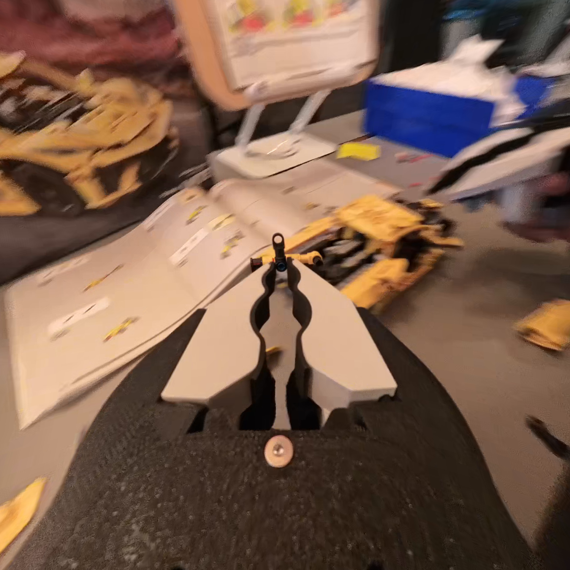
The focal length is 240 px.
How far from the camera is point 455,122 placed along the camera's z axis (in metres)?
0.44

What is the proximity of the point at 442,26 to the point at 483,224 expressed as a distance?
1.52 meters

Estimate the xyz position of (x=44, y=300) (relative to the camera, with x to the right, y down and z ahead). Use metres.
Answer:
(-0.267, 0.017, 0.266)

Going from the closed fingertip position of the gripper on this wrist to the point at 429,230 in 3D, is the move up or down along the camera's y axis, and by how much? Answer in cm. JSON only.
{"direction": "up", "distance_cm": 4.5}

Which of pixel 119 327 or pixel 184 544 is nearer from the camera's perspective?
pixel 184 544

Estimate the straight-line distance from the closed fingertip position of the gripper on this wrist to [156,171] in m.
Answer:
0.31

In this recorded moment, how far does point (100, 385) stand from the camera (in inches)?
8.11

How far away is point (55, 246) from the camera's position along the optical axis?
0.998 ft

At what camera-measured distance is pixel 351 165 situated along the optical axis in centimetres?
47.8

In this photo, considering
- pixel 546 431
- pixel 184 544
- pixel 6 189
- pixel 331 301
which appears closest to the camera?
pixel 184 544

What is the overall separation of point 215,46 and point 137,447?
43.8 cm

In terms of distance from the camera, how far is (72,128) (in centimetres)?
26.9

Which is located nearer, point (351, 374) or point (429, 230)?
point (351, 374)

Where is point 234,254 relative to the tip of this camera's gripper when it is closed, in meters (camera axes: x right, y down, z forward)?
(-0.057, -0.020, 0.113)

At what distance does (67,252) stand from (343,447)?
0.41 m

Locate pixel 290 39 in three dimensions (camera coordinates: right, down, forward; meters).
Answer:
(0.008, -0.364, 0.356)

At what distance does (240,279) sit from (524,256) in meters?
0.34

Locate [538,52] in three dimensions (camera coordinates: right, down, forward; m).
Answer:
(4.657, -4.264, 4.390)

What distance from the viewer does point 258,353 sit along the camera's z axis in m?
0.08

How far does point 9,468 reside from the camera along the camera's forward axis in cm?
16.9

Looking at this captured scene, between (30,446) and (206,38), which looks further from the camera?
(206,38)

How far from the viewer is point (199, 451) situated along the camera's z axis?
0.162 ft

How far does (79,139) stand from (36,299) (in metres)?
0.19

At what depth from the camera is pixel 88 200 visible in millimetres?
308

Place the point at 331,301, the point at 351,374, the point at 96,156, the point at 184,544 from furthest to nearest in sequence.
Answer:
the point at 96,156
the point at 331,301
the point at 351,374
the point at 184,544

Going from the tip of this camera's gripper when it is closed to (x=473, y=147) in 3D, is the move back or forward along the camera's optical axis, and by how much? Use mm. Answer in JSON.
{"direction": "forward", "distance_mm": 64}

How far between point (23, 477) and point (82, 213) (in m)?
0.28
